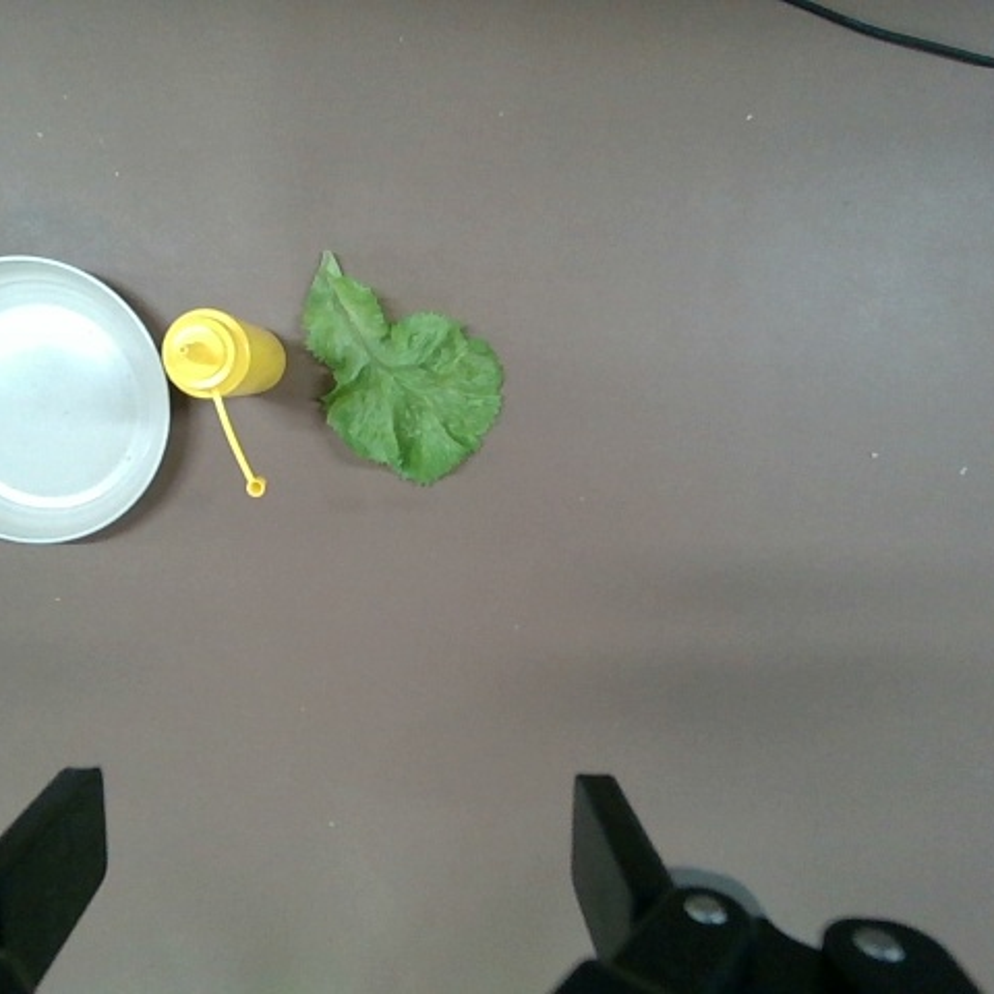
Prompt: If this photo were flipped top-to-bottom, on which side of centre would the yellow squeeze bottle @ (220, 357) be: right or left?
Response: left

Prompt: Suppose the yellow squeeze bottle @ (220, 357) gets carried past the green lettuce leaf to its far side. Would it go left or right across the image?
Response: right

